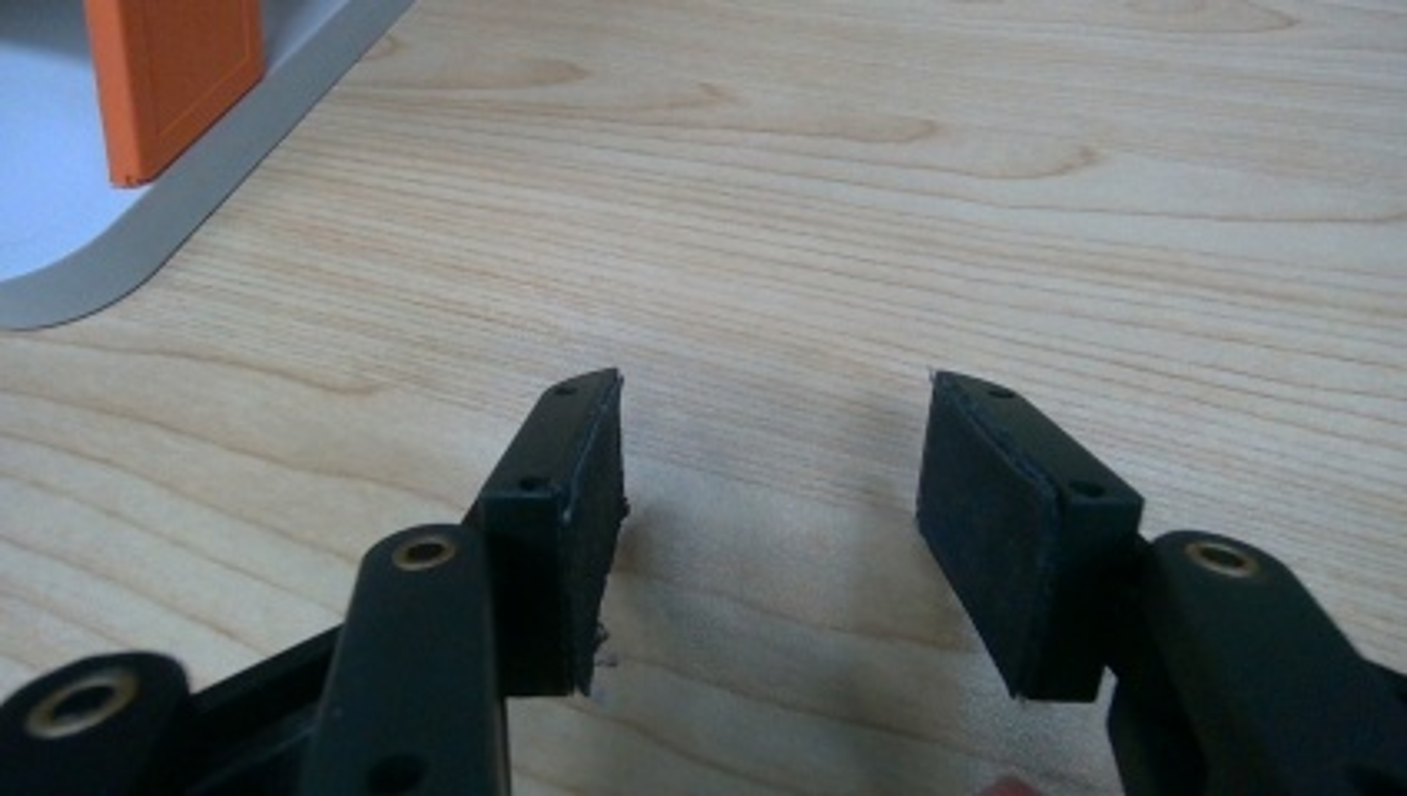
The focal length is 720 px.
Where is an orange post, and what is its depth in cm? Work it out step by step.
Pixel: (177, 48)
Endpoints: (101, 93), (260, 78)
Size in the image = √((260 - 101)² + (93 - 78)²) = 160 px
True size ≈ 3.0 cm
Depth = focal length × true size / size in the image = 720 × 3.0 / 160 = 13.5 cm
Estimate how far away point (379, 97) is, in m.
0.171
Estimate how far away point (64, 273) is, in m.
0.130
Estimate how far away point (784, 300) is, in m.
0.135
